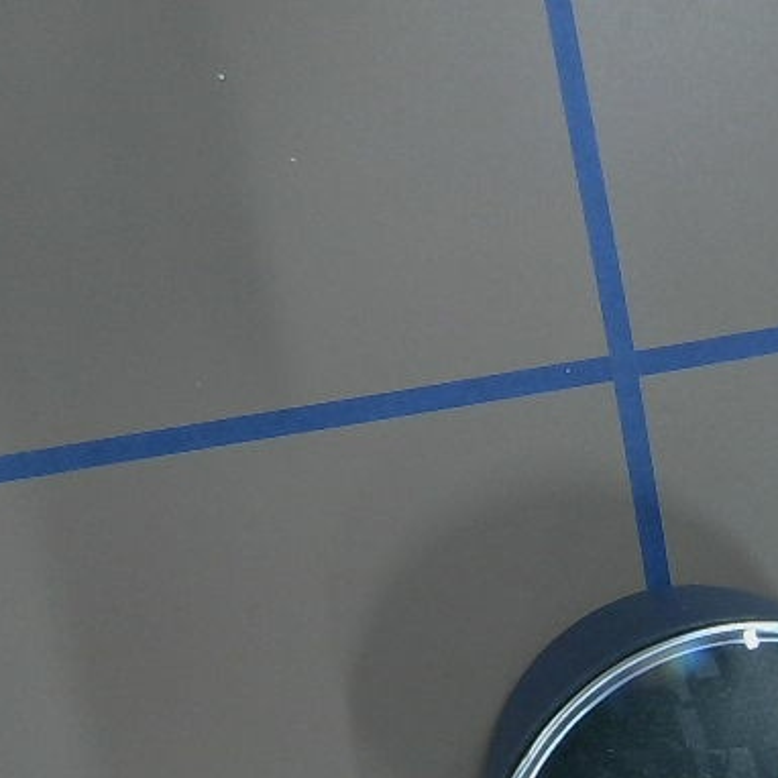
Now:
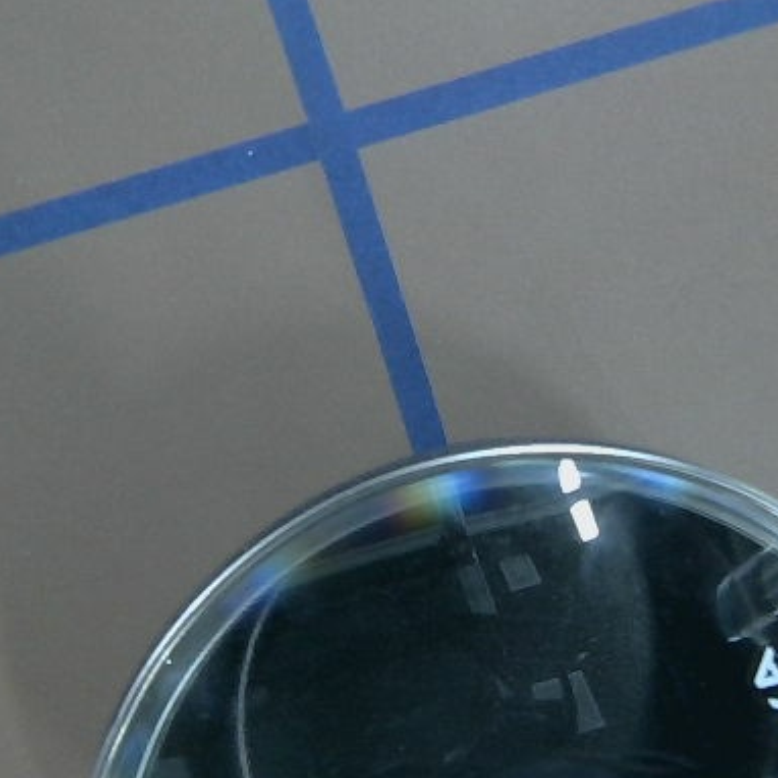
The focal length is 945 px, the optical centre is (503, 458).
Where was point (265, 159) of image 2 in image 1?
[576, 376]
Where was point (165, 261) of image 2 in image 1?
[499, 436]
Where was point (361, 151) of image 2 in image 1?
[642, 378]
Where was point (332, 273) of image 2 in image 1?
[610, 457]
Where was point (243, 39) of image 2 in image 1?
[574, 295]
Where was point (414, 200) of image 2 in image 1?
[672, 415]
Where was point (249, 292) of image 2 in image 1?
[552, 463]
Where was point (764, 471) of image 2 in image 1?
out of view
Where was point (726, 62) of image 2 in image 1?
out of view
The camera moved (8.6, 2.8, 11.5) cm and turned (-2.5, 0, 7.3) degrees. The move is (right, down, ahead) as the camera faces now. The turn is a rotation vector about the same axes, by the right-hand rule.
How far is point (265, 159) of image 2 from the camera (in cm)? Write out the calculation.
In image 1: (576, 376)
Lens distortion: small
Corrected for the turn = (576, 376) rotated by (2.5, 0, -7.3) degrees = (563, 326)
Parallax in x = 563 − 265 = 298 px
Pixels from centre = 563 − 503 = 60 px
Depth = (focal length × move right − pixels from centre × move ahead) / parallax = (945 × 8.6 − 60 × 11.5) / 298 = (8127 − 690) / 298 = 7437 / 298 = 25.0 cm
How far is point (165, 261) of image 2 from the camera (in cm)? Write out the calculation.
In image 1: (499, 436)
Lens distortion: small
Corrected for the turn = (499, 436) rotated by (2.5, 0, -7.3) degrees = (494, 395)
Parallax in x = 494 − 165 = 329 px
Pixels from centre = 494 − 503 = -9 px
Depth = (focal length × move right − pixels from centre × move ahead) / parallax = (945 × 8.6 − (-9) × 11.5) / 329 = (8127 − (-103.5)) / 329 = 8230.5 / 329 = 25.0 cm
